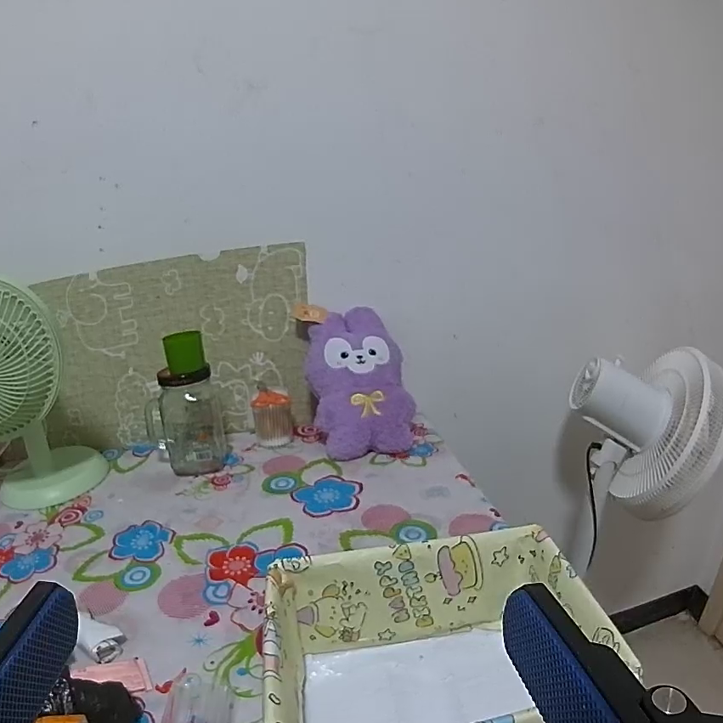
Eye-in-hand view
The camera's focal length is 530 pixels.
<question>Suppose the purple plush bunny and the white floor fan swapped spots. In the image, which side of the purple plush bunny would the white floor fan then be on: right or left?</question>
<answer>left</answer>
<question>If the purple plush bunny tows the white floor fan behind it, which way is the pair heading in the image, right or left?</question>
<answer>left</answer>
